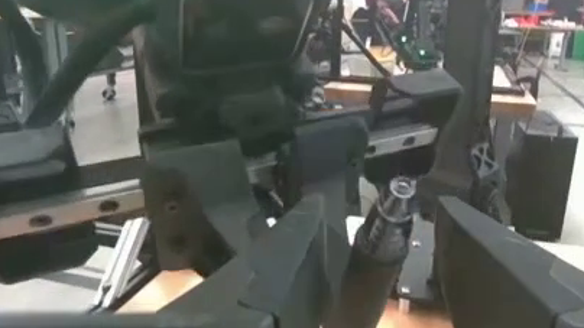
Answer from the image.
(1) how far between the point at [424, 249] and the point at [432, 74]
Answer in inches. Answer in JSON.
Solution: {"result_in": 17.8}
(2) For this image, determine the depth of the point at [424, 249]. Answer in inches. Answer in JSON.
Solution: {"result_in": 23.9}
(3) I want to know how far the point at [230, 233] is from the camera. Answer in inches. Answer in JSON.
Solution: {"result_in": 5.9}
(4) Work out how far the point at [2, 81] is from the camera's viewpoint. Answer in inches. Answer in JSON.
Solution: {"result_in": 25.5}
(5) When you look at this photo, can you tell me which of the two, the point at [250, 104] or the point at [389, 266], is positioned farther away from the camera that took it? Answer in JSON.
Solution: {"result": "point at [250, 104]"}
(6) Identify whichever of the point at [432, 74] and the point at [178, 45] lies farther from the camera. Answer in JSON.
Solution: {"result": "point at [432, 74]"}
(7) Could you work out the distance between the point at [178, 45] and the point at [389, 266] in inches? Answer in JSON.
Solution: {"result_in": 4.0}
